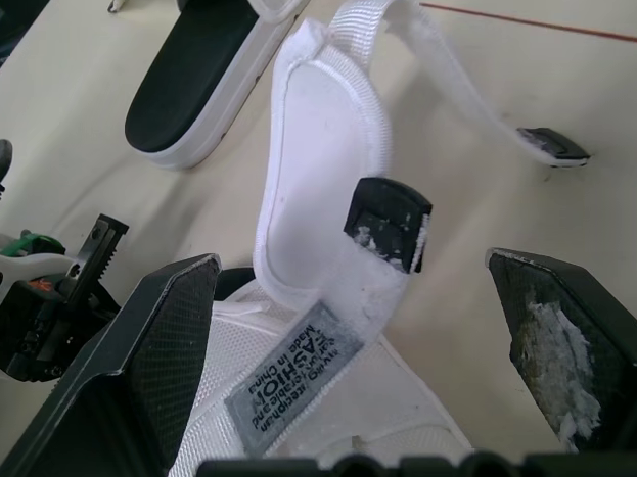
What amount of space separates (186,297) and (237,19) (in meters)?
0.234

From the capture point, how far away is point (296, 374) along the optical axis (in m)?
0.097

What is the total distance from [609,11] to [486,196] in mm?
95

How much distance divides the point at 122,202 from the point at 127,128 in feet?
0.179

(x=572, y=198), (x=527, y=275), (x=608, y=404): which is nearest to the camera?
(x=608, y=404)

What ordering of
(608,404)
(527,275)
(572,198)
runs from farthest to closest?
(572,198) > (527,275) > (608,404)

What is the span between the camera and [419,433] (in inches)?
5.20

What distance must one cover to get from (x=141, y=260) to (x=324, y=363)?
20.3 cm

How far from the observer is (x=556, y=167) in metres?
0.149

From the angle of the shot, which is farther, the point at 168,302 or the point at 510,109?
the point at 510,109

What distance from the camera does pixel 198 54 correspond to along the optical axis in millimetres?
265

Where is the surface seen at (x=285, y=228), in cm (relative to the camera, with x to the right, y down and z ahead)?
(-1.1, -0.3, 13.8)

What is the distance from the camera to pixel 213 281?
0.098 meters

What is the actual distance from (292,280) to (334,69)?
0.065m

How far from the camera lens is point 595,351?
0.204 feet

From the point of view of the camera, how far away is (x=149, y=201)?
11.00 inches

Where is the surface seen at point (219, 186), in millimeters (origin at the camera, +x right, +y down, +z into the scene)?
(-61, -32, 248)

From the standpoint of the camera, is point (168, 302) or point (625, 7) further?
point (625, 7)

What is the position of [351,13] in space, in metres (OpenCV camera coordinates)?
(0.009, -0.063, 0.111)

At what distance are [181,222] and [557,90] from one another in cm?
21.3

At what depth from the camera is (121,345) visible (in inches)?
2.43

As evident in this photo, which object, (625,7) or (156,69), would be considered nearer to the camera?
(625,7)

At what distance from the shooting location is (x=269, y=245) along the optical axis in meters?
0.139
